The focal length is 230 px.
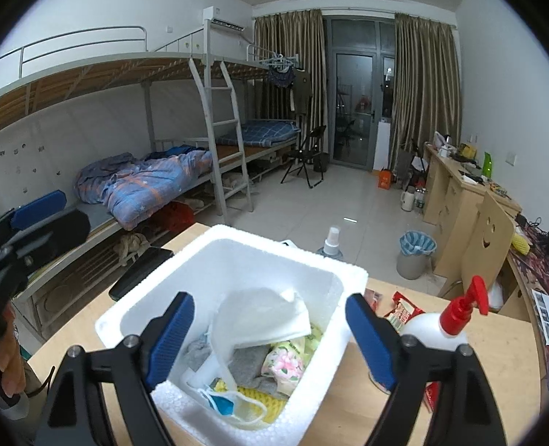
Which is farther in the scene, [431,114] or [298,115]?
[298,115]

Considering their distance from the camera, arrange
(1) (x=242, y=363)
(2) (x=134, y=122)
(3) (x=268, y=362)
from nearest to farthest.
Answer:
(3) (x=268, y=362) < (1) (x=242, y=363) < (2) (x=134, y=122)

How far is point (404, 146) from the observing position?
8.841 feet

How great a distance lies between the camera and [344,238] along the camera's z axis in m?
1.780

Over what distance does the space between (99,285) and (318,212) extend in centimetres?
201.3

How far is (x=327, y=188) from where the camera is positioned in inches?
105.24

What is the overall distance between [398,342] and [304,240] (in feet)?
5.603

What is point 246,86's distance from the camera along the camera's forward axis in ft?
10.700

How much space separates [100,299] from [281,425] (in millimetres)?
429

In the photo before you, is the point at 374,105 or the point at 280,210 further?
the point at 374,105

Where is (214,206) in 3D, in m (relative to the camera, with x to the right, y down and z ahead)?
(-0.622, -0.176, 2.269)

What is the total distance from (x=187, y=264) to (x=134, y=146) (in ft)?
7.941

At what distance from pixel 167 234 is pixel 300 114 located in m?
2.522

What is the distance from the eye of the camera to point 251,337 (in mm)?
210

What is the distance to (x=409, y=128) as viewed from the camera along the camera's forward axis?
255.9cm

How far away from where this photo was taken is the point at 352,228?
191.0 centimetres

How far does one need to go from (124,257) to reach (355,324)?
1.727 m

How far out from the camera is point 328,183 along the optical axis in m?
2.856

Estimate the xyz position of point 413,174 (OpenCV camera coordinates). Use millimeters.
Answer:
(1716, -624, 2352)

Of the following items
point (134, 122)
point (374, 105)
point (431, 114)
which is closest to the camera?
point (134, 122)

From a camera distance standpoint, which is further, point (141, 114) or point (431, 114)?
point (431, 114)

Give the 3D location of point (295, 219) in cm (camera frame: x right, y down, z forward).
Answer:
(18.9, -3.5, 205.1)

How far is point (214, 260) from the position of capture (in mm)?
231
